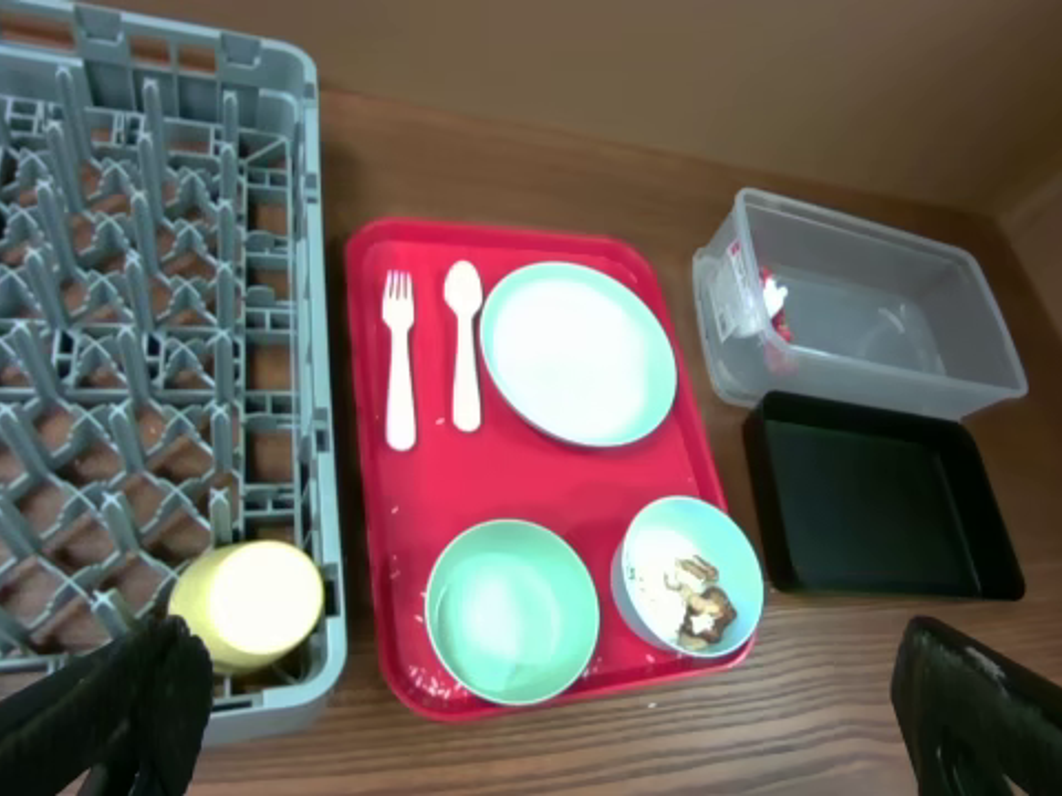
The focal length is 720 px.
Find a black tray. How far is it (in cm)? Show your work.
Location: (877, 509)
Edges: (880, 591), (888, 412)
Size in pixels = √((888 − 880)² + (591 − 412)²) = 179 px
Physical size ≈ 17.8 cm
Depth = focal length × physical size / size in pixels = 720 × 17.8 / 179 = 71.6 cm
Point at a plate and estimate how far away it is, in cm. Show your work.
Location: (578, 352)
Edges: (503, 279), (653, 429)
Size in pixels = √((653 − 503)² + (429 − 279)²) = 212 px
Physical size ≈ 18.5 cm
Depth = focal length × physical size / size in pixels = 720 × 18.5 / 212 = 62.8 cm
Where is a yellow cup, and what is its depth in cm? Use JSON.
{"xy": [248, 593], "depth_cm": 35.8}
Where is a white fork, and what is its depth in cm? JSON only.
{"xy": [401, 427], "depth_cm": 54.2}
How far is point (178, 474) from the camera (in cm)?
47.0
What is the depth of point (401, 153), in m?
0.68
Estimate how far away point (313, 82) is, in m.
0.55
